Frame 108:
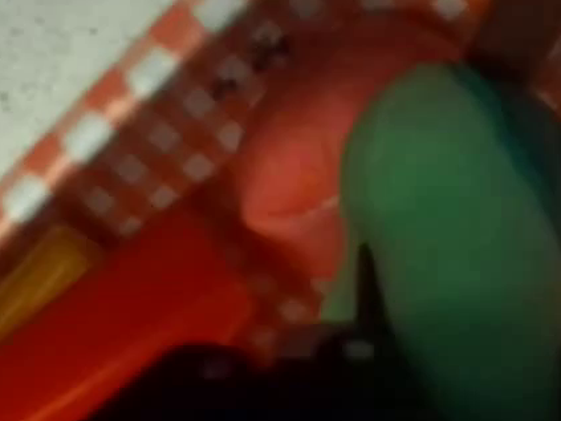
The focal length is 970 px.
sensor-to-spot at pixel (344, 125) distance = 0.179 m
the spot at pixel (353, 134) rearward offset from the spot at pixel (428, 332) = 0.028 m
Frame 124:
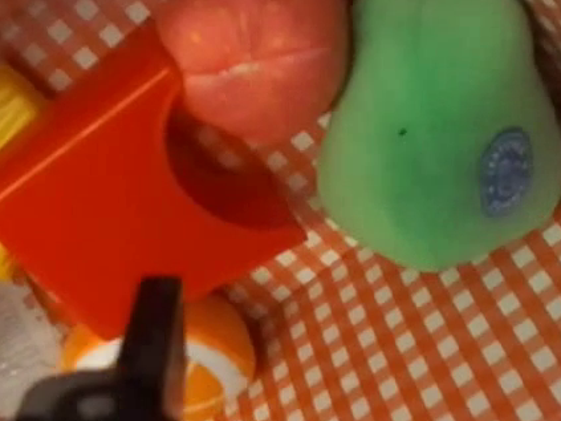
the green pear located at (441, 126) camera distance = 0.241 m
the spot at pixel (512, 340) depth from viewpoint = 0.267 m
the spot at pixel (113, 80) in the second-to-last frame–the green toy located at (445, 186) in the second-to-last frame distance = 0.054 m
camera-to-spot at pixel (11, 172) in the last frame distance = 0.253 m
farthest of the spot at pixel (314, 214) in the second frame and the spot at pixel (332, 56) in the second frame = the spot at pixel (314, 214) in the second frame
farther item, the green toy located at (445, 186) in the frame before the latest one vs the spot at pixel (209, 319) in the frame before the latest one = the spot at pixel (209, 319) in the frame before the latest one
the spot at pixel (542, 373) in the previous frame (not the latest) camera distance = 0.132 m
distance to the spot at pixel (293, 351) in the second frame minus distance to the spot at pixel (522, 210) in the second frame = 0.043 m
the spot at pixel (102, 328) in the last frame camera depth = 0.275 m
